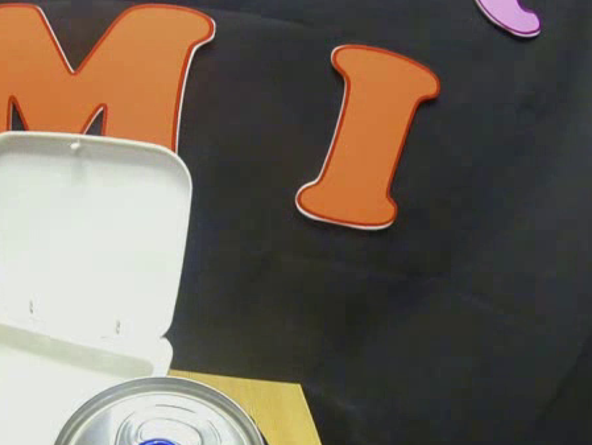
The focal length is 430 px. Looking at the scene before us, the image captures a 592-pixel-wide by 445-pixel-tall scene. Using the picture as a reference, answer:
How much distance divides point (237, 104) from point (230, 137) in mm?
51

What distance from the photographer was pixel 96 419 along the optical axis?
0.317 feet

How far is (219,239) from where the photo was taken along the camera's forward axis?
0.593 metres

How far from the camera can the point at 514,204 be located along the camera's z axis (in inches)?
24.50

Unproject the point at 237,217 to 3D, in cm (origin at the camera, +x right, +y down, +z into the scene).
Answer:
(-8.0, -0.8, 58.5)

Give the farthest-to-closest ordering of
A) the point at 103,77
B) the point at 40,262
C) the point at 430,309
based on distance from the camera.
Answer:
the point at 430,309, the point at 103,77, the point at 40,262

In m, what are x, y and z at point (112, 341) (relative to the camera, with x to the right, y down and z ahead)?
(-0.158, 0.117, 0.328)

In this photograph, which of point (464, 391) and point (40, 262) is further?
point (464, 391)

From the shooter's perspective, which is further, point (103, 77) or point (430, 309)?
point (430, 309)

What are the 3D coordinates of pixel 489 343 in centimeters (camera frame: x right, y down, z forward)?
(34.1, 20.2, 63.2)

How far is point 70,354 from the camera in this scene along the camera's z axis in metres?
0.328

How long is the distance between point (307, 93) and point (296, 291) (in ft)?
1.075

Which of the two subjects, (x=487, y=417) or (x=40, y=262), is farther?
(x=487, y=417)

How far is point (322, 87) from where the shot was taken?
0.537 metres

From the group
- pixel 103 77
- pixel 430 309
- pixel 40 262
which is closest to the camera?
pixel 40 262

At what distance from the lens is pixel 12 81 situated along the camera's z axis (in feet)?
1.489

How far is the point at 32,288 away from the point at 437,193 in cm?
54.5

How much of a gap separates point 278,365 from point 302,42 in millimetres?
585

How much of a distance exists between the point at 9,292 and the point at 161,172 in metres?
0.204

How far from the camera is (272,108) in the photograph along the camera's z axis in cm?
53.8

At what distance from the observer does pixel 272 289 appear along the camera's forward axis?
0.636 metres

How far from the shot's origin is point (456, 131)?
58.1cm

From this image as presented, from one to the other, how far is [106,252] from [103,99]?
28.7 centimetres
